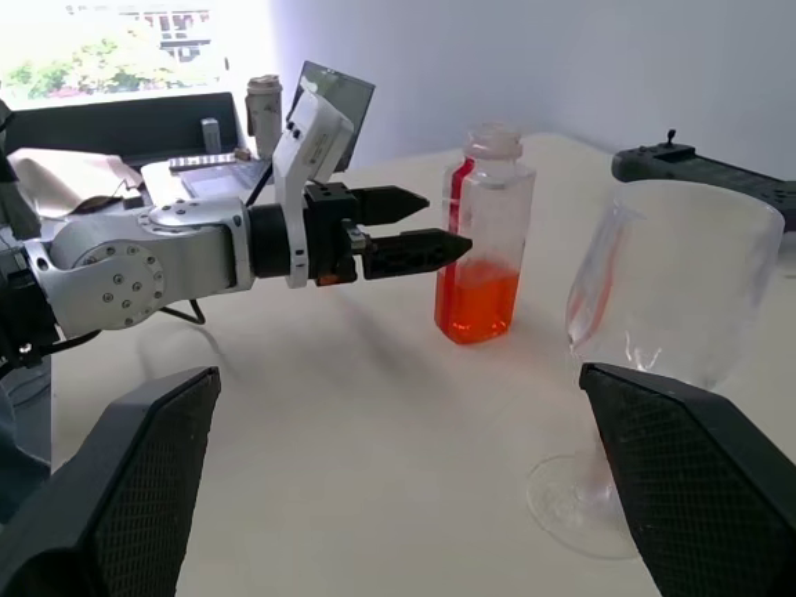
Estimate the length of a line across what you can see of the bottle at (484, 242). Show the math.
Actual size ≈ 15.3 cm
Edges: (469, 343), (501, 129)
Apparent size = √((501 - 469)² + (343 - 129)²) = 216 px
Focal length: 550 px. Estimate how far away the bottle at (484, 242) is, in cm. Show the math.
Depth = focal length × actual size / apparent size = 550 × 15.3 / 216 = 39.0 cm
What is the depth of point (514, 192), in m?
0.37
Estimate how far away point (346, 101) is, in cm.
104.7
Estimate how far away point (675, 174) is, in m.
0.58
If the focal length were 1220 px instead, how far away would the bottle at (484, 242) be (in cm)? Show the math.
Depth = focal length × actual size / apparent size = 1220 × 15.3 / 216 = 86.4 cm
